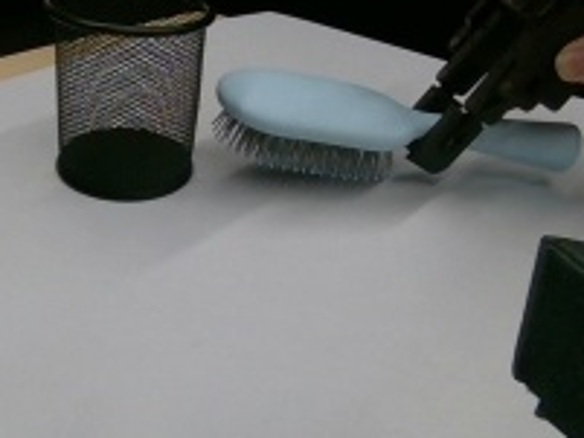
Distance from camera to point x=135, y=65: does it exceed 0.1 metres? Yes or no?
Yes

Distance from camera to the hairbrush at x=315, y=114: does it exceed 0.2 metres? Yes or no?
Yes

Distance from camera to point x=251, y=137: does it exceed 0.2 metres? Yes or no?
Yes

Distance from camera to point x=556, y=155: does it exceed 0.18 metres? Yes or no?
Yes

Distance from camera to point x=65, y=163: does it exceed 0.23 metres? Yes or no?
Yes

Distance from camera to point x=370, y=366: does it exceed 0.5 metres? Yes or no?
No

